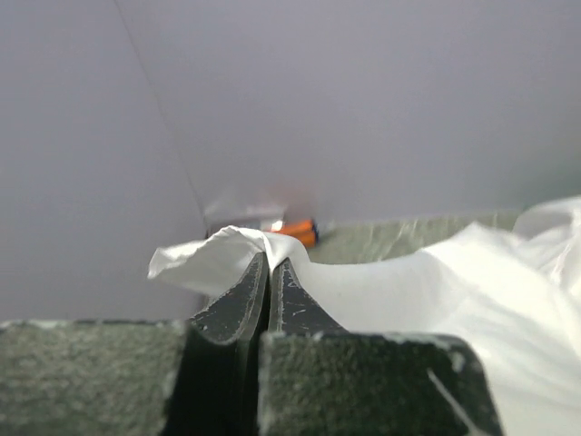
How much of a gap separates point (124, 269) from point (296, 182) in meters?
0.41

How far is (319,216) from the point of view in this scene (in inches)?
33.71

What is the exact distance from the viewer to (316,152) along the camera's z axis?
735 millimetres

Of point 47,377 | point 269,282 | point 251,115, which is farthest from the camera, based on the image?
point 251,115

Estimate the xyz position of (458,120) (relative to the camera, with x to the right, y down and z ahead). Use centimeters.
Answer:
(32.5, -19.1, 67.6)

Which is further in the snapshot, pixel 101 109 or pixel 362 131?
pixel 362 131

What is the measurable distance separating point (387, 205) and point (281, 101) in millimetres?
348

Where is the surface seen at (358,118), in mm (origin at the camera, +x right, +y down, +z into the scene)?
(132, -195, 681)

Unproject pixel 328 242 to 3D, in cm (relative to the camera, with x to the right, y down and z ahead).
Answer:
(9.0, 5.0, 82.8)

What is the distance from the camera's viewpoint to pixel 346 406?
0.03m

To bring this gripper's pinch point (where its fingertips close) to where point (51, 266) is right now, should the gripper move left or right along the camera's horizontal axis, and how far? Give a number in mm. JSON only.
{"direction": "left", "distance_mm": 243}

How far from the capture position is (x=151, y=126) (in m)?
0.62

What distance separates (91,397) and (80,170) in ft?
1.53

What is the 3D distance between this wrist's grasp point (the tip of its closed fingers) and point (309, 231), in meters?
0.64

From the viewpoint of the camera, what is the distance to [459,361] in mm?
32

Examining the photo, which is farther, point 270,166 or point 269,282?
point 270,166

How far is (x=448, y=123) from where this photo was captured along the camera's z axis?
0.68m

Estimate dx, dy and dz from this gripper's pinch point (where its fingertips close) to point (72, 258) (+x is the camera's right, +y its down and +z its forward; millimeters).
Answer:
(-241, 26, 251)

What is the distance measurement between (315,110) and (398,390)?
0.68 meters

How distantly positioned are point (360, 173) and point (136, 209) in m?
0.46

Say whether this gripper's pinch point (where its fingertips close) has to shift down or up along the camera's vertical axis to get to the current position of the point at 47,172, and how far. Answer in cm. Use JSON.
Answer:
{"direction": "up", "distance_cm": 6.9}

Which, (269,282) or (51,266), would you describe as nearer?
(269,282)

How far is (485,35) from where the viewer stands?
574 millimetres

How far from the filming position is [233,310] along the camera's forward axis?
8.6cm

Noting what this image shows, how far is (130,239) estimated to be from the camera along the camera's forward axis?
521 millimetres

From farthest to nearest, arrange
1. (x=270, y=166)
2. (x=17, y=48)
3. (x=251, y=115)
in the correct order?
1. (x=270, y=166)
2. (x=251, y=115)
3. (x=17, y=48)

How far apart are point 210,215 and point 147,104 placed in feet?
1.04
